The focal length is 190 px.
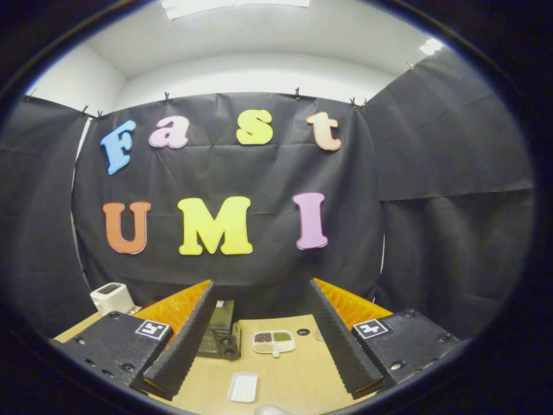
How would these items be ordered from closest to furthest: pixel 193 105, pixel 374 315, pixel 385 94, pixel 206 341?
1. pixel 374 315
2. pixel 206 341
3. pixel 385 94
4. pixel 193 105

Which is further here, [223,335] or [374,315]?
[223,335]

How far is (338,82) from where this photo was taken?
1033 mm

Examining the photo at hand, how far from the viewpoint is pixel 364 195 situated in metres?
0.958

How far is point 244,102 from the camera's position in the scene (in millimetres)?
954

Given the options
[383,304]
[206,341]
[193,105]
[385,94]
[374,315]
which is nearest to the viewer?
[374,315]

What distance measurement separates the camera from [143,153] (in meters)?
0.823

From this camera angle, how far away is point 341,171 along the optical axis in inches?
37.46

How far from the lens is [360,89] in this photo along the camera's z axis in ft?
3.398

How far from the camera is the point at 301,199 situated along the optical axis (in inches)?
36.37

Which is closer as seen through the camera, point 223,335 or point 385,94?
point 223,335

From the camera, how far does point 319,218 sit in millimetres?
919

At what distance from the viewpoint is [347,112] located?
100.6 centimetres

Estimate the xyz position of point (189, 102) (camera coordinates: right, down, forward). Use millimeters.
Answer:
(-537, -777, 895)

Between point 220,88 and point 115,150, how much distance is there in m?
0.826

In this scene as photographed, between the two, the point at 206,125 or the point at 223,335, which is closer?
the point at 223,335

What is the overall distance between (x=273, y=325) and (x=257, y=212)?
2.123 ft

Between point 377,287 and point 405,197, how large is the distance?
63.1cm

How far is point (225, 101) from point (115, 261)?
128.1 cm

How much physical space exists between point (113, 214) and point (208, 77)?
1222mm

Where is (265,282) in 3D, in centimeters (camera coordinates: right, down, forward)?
(-5.1, 42.1, 84.6)

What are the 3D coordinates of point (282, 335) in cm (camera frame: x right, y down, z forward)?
(3.9, 62.2, 60.2)

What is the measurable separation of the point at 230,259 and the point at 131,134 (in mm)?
1084
